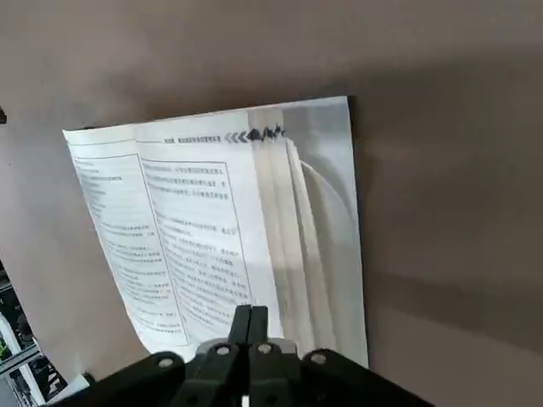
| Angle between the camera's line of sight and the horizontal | 45 deg |
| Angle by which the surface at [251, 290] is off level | 3 deg |
